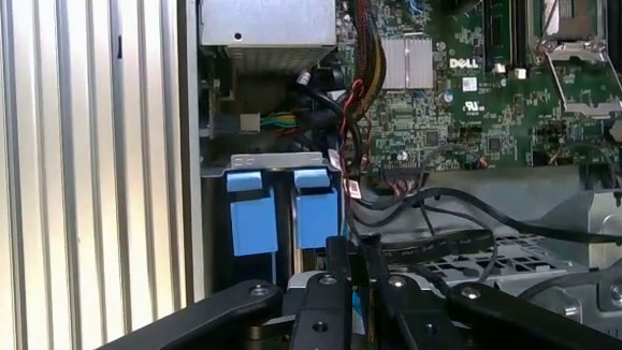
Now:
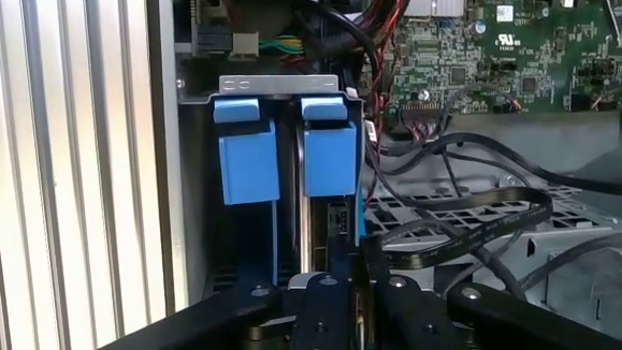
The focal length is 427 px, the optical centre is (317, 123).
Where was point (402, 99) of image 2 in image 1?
[383, 159]
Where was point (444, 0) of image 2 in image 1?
[416, 75]
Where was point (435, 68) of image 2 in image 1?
[411, 132]
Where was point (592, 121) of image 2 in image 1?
[554, 174]
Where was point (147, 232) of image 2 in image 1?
[159, 283]
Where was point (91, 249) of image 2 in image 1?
[109, 300]
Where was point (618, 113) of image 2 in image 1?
[576, 166]
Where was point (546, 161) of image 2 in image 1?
[514, 211]
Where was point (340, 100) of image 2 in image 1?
[324, 171]
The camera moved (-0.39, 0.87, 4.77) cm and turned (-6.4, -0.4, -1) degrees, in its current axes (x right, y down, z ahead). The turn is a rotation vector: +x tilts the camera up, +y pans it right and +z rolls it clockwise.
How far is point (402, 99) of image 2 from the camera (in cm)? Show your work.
In image 1: (383, 159)
Lens distortion: small
Corrected for the turn = (383, 159) rotated by (6.4, 0.4, 1) degrees = (386, 112)
Parallax in x = 386 - 402 = -16 px
Pixels from centre = 386 - 317 = 69 px
Depth = (focal length · move right - pixels from centre · move ahead) / parallax = (427 · (-0.39) - 69 · 4.77) / (-16) = (-166.53 - 329.13) / (-16) = -495.66 / (-16) = 31.0 cm
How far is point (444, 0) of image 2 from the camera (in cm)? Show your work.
In image 1: (416, 75)
Lens distortion: small
Corrected for the turn = (416, 75) rotated by (6.4, 0.4, 1) degrees = (422, 28)
Parallax in y = 28 - 0 = 28 px
Pixels from centre = 28 - 123 = -95 px
Depth = (focal length · move down - pixels from centre · move ahead) / parallax = (427 · 0.87 - (-95) · 4.77) / 28 = (371.49 - (-453.15)) / 28 = 824.64 / 28 = 29.5 cm
